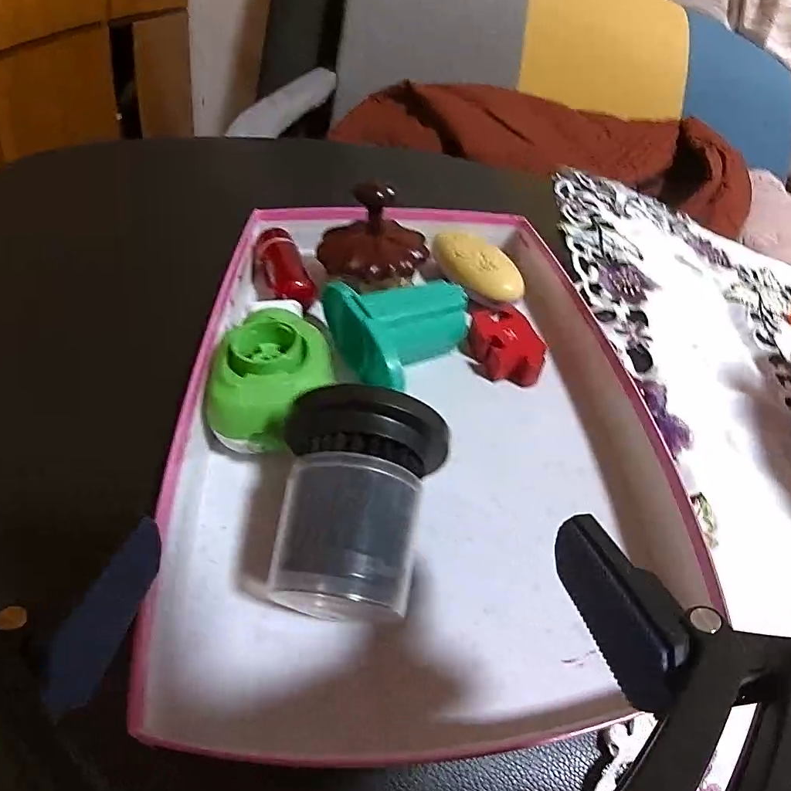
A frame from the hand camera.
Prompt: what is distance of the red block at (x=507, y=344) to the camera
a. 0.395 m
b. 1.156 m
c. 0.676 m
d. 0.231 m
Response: d

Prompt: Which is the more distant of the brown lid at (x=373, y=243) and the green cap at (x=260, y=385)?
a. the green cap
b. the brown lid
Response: b

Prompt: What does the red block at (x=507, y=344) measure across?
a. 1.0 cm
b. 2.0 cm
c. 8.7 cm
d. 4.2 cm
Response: d

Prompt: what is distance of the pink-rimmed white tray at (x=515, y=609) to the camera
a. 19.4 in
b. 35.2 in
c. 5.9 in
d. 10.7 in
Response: c

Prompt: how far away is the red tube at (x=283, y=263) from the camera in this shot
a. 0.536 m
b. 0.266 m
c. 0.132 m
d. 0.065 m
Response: b

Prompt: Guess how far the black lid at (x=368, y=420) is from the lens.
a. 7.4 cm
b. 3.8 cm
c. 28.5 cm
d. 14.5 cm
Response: d

